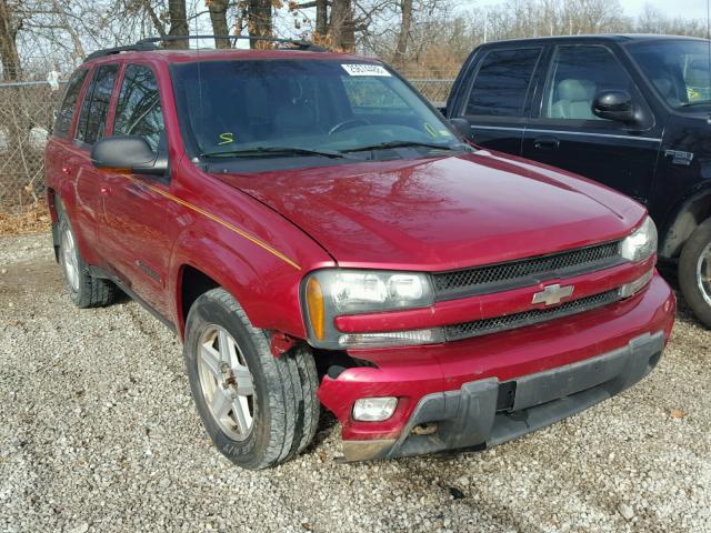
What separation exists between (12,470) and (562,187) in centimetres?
284

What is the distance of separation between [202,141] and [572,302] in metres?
1.86

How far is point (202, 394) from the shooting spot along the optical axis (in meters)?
3.34

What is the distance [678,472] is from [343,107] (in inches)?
97.3

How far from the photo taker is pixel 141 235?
3.69 m

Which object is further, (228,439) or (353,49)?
(353,49)

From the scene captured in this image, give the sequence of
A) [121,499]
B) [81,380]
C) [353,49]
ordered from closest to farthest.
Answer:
[121,499] → [81,380] → [353,49]

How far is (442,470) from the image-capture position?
3.14 m

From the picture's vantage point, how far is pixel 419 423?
2537 mm

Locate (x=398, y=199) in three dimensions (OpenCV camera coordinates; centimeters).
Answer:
(18, -28, 295)

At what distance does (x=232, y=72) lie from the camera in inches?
148

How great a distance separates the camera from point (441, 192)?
3.06 metres

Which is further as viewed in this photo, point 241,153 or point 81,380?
point 81,380

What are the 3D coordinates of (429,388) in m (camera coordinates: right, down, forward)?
(0.26, 0.43, 2.48)

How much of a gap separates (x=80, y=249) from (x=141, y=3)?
7420mm

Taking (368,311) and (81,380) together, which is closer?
(368,311)

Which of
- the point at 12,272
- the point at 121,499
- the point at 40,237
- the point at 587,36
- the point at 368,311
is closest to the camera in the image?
the point at 368,311

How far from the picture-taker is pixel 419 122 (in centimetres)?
411

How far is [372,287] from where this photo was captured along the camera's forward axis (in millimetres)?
2482

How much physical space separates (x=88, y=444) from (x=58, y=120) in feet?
9.99

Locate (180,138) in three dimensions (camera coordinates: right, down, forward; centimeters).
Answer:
(-84, -62, 341)

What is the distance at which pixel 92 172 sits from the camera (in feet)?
14.4

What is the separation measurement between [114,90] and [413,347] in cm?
281
